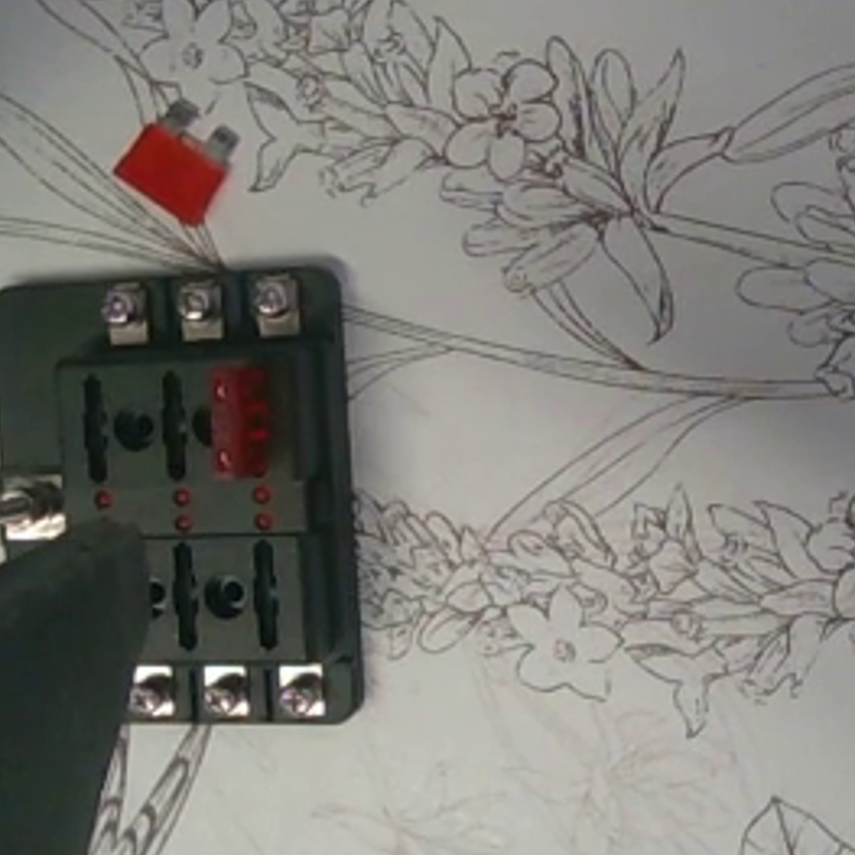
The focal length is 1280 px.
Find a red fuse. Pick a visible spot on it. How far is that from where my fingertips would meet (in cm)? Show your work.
Where the fingertips would meet: at (478, 562), depth ~ 14.9 cm
Red fuse: at (173, 170), depth ~ 24.1 cm
Ahead = object depth - fingertip depth = 24.1 - 14.9 = 9.2 cm
Right of the fingertips ~ -6.1 cm
Down from the fingertips ~ -6.3 cm
Straight-line distance = sqrt(ahead**2 + right**2 + down**2) = sqrt(9.2**2 + (-6.1)**2 + (-6.3)**2) = 12.7 cm
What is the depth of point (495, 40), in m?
0.231
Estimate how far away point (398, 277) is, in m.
0.237
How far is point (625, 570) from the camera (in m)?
0.232
